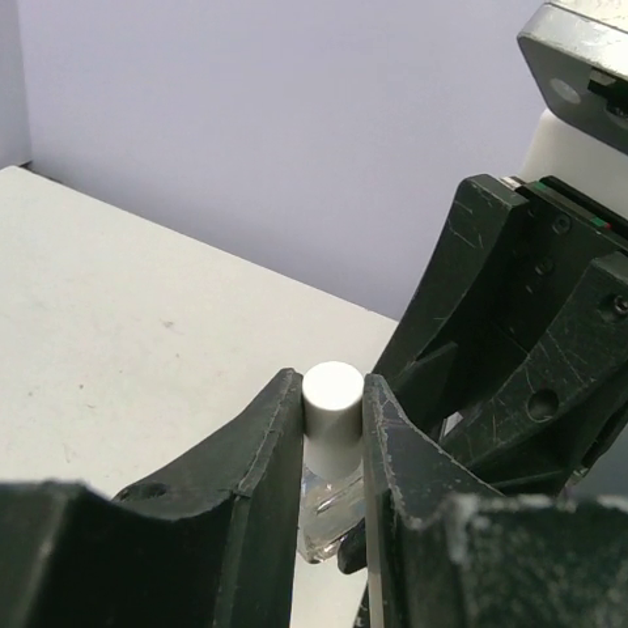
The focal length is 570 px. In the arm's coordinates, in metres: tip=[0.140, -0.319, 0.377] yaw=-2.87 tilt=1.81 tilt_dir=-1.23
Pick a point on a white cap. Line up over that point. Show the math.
White cap: pixel (330, 380)
Going straight down, the gripper lands: below the image
Offset right in the image ≈ -0.002 m
Offset up in the image ≈ -0.009 m, after correcting for the viewing angle (in raw pixels, the point is above the landing spot)
Image right, in the arm's axes = (cos(yaw), sin(yaw)) = (cos(-2.87), sin(-2.87)) = (-0.963, -0.268)
Image up, in the arm's axes = (-sin(yaw), cos(yaw)) = (0.268, -0.963)
Move = offset right × image right + offset up × image up = -0.002 × (-0.963, -0.268) + (-0.009) × (0.268, -0.963) = (0.000, 0.009) m
New position = tip + move = (0.140, -0.319) + (0.000, 0.009) = (0.140, -0.310) m
Length of the move = √(0.000² + 0.009²) = 0.009 m
Lined up already (within 0.02 m)? 0.009 < 0.02, so yes
